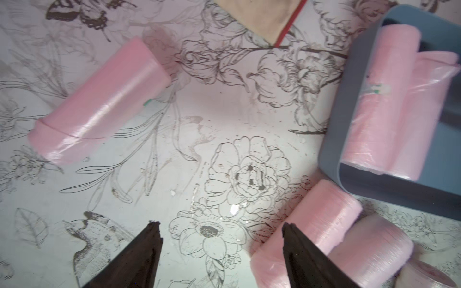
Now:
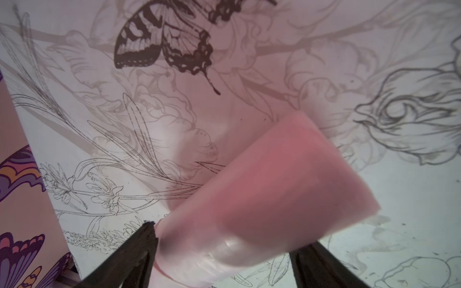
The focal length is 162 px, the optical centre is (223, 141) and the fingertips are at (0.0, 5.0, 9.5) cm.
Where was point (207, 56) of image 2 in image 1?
[104, 22]
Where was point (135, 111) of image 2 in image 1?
[53, 46]
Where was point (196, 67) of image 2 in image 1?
[97, 26]
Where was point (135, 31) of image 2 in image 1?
[64, 3]
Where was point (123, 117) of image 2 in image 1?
[42, 49]
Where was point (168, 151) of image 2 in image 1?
[73, 75]
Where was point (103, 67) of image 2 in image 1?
[35, 17]
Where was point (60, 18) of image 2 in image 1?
out of view
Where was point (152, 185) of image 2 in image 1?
[54, 104]
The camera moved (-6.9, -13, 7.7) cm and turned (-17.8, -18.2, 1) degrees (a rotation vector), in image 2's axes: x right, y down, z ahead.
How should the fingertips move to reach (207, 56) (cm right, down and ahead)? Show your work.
Same point in image 1: (104, 22)
Lens distortion: small, but non-square pixels can throw off triangulation
Depth ≈ 8.5 cm
Right of the camera ≈ -0.8 cm
Down from the camera ≈ -4.2 cm
From the fingertips = (right, down, depth) - fingertips = (-0.8, -4.2, 8.5) - (0.0, 5.0, 9.5) = (-0.8, -9.2, -1.0) cm
Would closing now pinch that exact spot? no
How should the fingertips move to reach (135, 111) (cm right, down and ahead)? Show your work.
Same point in image 1: (53, 46)
Lens distortion: small, but non-square pixels can throw off triangulation
Depth ≈ 10.8 cm
Right of the camera ≈ -5.8 cm
Down from the camera ≈ -1.8 cm
From the fingertips = (right, down, depth) - fingertips = (-5.8, -1.8, 10.8) - (0.0, 5.0, 9.5) = (-5.8, -6.8, 1.3) cm
Would closing now pinch that exact spot? no
